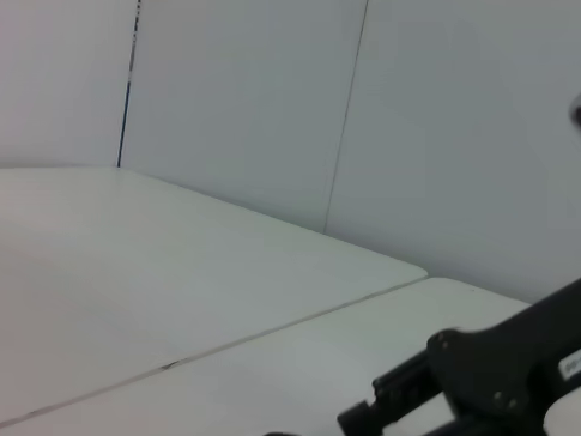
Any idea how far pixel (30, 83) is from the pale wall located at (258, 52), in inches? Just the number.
13.3
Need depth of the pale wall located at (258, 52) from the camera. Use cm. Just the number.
104.7
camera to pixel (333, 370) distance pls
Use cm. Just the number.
57.1
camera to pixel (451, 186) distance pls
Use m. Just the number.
0.917
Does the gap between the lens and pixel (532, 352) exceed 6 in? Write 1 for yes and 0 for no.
1
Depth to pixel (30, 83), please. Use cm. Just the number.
106.4
